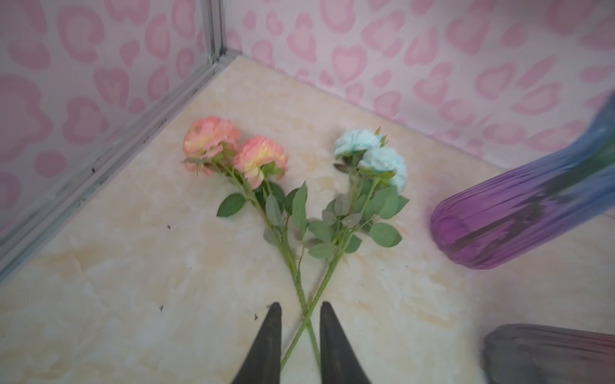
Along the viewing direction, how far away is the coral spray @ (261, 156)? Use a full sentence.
The camera is separated from the coral spray @ (261, 156) by 28.1 cm.
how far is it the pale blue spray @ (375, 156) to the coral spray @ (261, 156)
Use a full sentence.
The distance of the pale blue spray @ (375, 156) from the coral spray @ (261, 156) is about 16.3 cm.
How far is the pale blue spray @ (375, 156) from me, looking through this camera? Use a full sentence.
The range from the camera to the pale blue spray @ (375, 156) is 31.0 cm.
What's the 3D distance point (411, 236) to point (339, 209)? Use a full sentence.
Measured point to point, point (411, 236) and point (339, 209) are 12.2 cm apart.
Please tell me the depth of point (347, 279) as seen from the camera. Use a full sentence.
Point (347, 279) is at a depth of 27.7 cm.
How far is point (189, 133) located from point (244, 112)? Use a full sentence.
The 3D distance between point (189, 133) and point (244, 112) comes to 14.9 cm.
